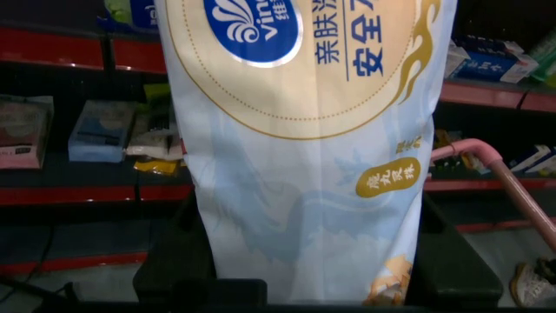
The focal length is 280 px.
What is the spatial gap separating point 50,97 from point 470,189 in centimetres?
138.2

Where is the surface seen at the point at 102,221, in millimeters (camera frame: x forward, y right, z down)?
(1037, -622, 221)

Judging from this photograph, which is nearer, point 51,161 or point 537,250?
point 51,161

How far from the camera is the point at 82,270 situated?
3.310ft

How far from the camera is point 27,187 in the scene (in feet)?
2.154

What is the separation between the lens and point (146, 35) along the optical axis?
0.403 m

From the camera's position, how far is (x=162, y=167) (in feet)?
2.468

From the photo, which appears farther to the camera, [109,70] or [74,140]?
[74,140]

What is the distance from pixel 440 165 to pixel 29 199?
1.237 meters

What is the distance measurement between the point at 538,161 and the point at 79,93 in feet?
5.312

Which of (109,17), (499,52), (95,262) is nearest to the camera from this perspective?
(109,17)

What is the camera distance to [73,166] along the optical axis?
2.304 feet

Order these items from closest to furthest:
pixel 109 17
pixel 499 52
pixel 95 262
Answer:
pixel 109 17 → pixel 499 52 → pixel 95 262

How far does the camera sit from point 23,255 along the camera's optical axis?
929mm

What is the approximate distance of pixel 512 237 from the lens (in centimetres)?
160.9

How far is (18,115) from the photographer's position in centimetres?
69.8

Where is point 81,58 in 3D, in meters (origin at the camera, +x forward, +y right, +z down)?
(0.399, -0.269, -0.139)

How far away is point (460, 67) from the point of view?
57.9 cm

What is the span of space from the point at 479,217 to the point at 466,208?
7.9 centimetres

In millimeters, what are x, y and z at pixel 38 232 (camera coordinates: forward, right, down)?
(968, -789, 242)

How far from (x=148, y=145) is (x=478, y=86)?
2.570 feet

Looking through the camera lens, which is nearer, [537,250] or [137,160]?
[137,160]

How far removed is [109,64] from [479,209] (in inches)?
67.99
